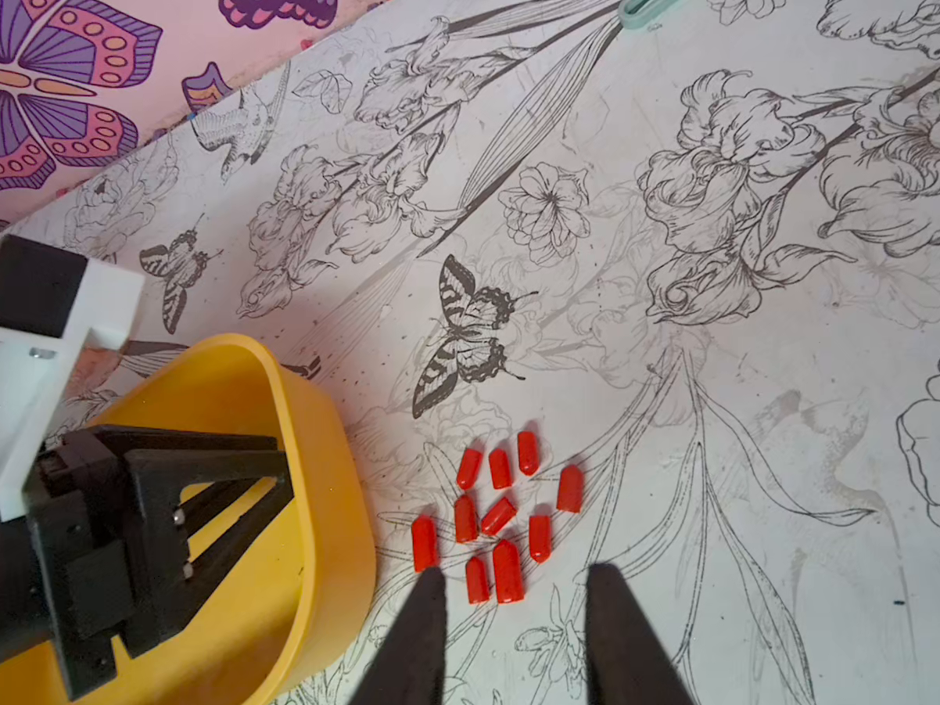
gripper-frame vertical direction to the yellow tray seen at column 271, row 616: down
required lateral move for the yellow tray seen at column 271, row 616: left
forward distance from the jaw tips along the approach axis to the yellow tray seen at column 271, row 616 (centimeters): 11.5
